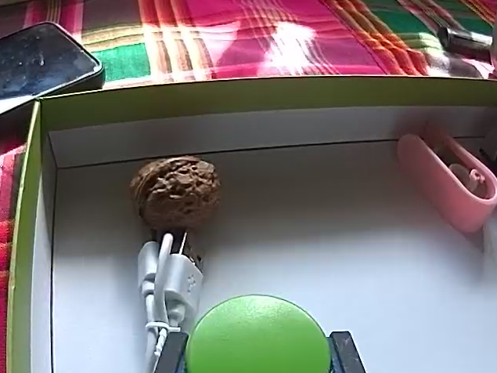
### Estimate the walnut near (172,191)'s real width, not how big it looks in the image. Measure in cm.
3 centimeters

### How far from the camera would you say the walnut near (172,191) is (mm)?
148 millimeters

